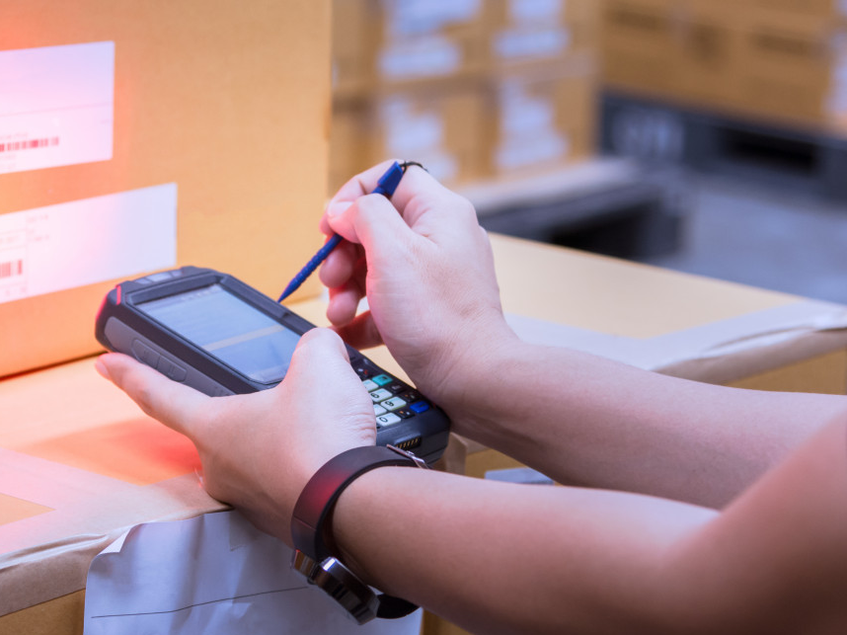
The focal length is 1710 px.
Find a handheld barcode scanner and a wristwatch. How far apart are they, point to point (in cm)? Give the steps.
Handheld barcode scanner: at (245, 349), depth ~ 85.1 cm
Wristwatch: at (319, 532), depth ~ 73.7 cm
Difference across the image ~ 8.7 cm
Depth difference = 85.1 - 73.7 = 11.4 cm
Total distance = sqrt(difference across the image**2 + depth difference**2) = sqrt(8.7**2 + 11.4**2) = 14.3 cm
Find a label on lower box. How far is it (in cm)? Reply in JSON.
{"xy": [16, 256], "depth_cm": 89.4}
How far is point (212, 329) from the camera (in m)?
0.859
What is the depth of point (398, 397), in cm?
84.0
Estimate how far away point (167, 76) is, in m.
0.922
